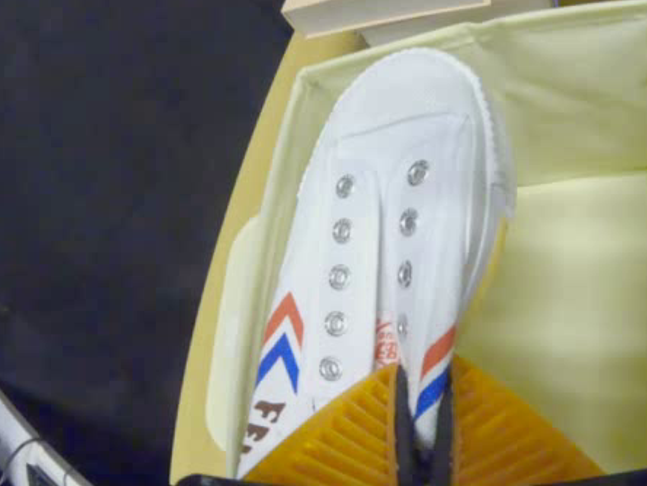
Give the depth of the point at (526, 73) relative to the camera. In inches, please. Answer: Approx. 7.6 inches
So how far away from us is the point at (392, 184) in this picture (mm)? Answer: Approx. 149 millimetres
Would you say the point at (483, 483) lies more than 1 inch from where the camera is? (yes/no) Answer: Yes
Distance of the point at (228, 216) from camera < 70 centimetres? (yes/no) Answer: Yes
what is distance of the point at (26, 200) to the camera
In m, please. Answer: Approx. 0.597 metres
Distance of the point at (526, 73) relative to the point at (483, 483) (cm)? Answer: Approx. 19.7 centimetres
